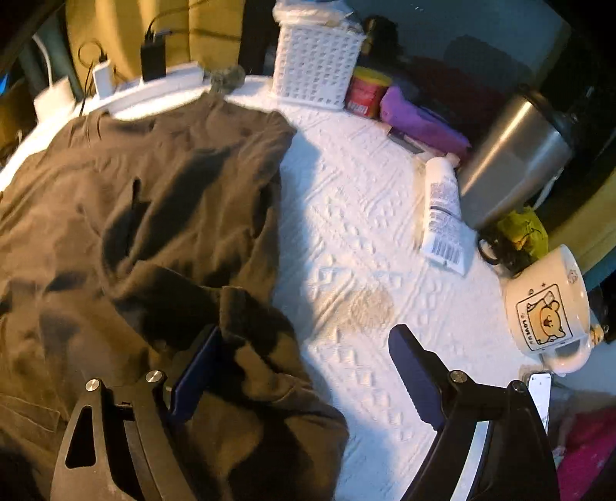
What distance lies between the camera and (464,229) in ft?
0.677

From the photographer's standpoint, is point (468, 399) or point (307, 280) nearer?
point (468, 399)

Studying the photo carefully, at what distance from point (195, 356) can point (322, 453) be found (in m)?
0.083

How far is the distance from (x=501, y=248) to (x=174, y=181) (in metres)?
0.314

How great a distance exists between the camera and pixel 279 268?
0.495ft

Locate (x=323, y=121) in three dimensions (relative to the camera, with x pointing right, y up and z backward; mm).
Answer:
(20, 168, -244)

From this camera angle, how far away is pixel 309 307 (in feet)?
0.470

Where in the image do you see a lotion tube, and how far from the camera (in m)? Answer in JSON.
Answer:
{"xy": [443, 212], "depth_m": 0.179}

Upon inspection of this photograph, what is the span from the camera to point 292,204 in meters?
0.176

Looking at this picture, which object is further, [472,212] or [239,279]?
[472,212]

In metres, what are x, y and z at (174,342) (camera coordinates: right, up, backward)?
(-0.069, -0.041, -0.106)

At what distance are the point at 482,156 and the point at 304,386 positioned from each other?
23.8 centimetres

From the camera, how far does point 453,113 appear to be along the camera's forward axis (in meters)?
0.299

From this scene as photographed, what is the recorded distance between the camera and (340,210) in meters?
0.182

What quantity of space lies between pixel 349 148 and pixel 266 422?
24.6 cm

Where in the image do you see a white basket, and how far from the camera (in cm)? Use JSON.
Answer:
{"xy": [316, 66], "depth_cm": 20.5}

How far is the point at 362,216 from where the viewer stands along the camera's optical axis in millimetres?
183

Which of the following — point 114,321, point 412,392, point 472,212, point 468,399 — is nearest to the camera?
point 468,399

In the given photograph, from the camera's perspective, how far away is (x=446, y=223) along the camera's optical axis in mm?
177
